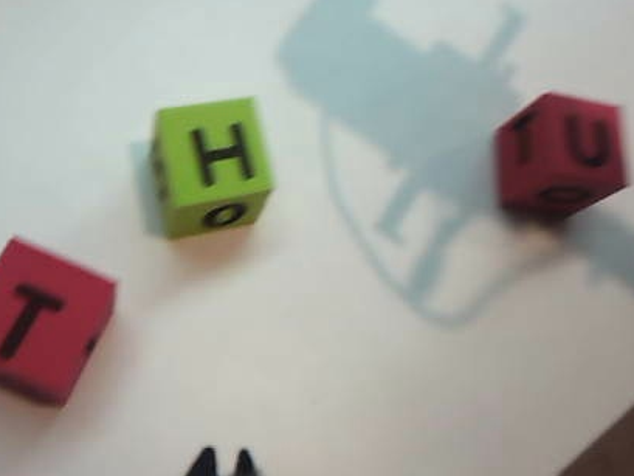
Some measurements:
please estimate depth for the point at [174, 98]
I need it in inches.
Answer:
15.6 inches
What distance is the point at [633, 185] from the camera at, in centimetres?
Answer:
46.6 centimetres
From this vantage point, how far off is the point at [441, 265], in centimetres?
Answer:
41.0 centimetres
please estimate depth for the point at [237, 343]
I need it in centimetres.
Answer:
36.4 centimetres
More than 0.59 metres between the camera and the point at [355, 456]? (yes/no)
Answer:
No
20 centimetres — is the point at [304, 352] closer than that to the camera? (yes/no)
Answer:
No
